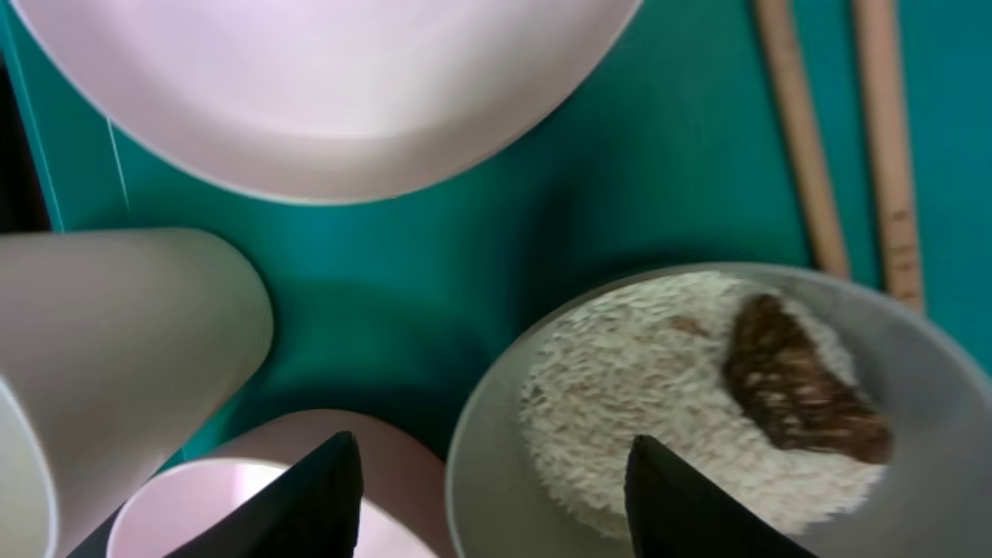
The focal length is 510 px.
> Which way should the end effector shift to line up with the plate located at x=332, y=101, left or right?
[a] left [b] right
a
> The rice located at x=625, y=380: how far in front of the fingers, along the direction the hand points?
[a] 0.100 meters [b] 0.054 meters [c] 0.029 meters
b
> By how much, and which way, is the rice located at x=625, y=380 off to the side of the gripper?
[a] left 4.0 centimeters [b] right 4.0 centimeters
b
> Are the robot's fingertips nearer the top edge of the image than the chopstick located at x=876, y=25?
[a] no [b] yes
a
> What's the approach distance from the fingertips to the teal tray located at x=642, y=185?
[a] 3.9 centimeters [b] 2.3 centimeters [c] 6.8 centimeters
c
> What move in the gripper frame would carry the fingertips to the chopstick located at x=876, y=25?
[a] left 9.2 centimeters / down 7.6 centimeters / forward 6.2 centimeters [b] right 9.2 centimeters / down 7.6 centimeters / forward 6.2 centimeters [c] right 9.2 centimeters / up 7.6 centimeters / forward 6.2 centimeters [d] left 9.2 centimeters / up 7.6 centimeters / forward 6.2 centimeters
c
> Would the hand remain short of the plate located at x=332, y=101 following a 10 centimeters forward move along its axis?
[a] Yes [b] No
b
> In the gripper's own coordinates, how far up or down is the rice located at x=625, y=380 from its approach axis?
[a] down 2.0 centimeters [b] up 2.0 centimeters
a
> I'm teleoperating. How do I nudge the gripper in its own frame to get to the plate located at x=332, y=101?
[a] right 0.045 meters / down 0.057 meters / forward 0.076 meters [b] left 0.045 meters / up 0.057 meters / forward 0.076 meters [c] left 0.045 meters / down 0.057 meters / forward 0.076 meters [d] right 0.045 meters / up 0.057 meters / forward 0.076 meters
b
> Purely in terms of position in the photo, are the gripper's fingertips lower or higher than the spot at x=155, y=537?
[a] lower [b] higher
b
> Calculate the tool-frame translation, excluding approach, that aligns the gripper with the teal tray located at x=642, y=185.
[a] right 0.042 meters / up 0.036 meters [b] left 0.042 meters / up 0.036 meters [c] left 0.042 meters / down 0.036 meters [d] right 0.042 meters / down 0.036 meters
a
